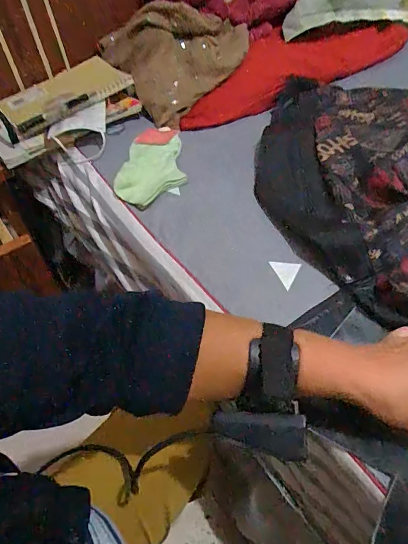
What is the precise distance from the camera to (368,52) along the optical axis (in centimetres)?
85.2

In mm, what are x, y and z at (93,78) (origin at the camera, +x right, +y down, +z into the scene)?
(-188, -329, 669)

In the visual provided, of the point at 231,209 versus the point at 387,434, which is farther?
the point at 231,209

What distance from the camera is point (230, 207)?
541 millimetres

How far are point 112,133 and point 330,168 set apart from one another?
1.175 feet

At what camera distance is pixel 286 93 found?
703 millimetres

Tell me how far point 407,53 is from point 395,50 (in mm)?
36

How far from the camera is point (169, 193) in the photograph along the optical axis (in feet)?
1.778

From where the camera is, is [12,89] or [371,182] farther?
[12,89]

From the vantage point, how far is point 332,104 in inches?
27.01

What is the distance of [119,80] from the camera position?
0.610 metres

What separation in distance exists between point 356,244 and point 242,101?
1.275 feet

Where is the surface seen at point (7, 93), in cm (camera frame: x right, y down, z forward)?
(-32.6, -29.7, 65.3)

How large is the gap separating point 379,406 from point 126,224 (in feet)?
1.225

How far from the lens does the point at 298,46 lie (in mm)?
770

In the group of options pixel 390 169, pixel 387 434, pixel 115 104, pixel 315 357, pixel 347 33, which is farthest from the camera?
pixel 347 33

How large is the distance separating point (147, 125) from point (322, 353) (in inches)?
20.35

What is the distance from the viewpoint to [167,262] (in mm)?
487

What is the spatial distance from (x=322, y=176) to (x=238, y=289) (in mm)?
194

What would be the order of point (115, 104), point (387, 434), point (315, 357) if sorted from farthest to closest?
point (115, 104), point (387, 434), point (315, 357)

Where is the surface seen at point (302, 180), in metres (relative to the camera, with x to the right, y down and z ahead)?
(0.135, -0.124, 0.536)

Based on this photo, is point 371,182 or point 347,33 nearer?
point 371,182

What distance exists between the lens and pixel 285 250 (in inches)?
20.26
